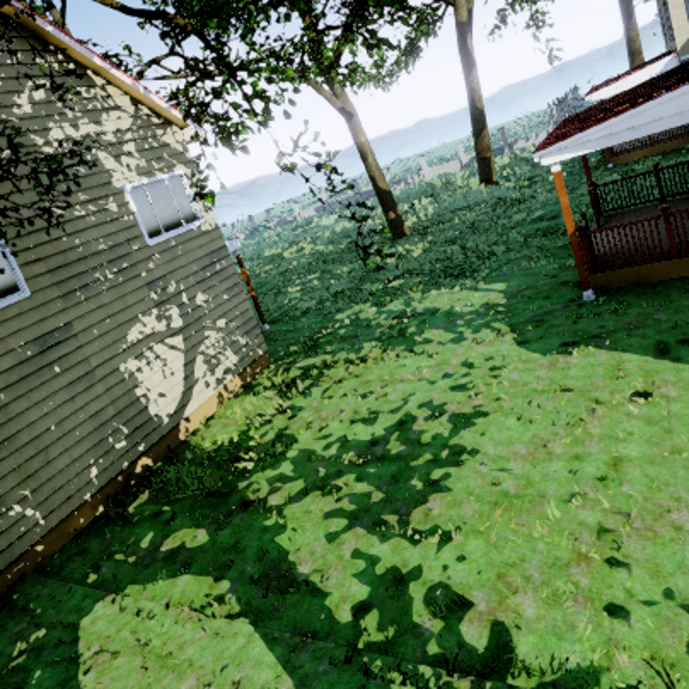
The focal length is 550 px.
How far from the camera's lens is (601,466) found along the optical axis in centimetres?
699

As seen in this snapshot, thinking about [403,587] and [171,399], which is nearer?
[403,587]

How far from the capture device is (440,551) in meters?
6.46

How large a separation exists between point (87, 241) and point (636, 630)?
10024mm

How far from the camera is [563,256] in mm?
14921

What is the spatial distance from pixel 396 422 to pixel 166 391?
5071mm

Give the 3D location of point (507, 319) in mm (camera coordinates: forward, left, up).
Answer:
(12134, -3383, 578)

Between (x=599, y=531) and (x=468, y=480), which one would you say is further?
(x=468, y=480)

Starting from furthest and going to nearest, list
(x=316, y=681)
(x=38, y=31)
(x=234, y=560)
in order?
(x=38, y=31) → (x=234, y=560) → (x=316, y=681)

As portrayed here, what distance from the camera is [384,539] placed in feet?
22.7

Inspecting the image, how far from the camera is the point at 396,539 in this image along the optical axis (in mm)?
6845

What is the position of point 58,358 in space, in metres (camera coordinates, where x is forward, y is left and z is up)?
(9.36, 5.19, -0.26)

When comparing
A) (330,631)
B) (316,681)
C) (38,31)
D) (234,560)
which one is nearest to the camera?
(316,681)

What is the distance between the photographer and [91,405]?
9836 millimetres

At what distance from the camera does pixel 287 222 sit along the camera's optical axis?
53.0 metres

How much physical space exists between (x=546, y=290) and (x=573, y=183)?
1260 cm

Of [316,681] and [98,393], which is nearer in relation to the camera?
[316,681]

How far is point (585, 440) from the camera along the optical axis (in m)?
7.52

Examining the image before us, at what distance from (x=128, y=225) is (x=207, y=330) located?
3.05m

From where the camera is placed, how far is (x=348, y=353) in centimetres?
1336

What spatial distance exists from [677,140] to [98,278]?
23164 millimetres

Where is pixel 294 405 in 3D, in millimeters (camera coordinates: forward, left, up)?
(11540, 1118, -1237)

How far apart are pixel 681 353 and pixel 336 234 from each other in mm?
25662
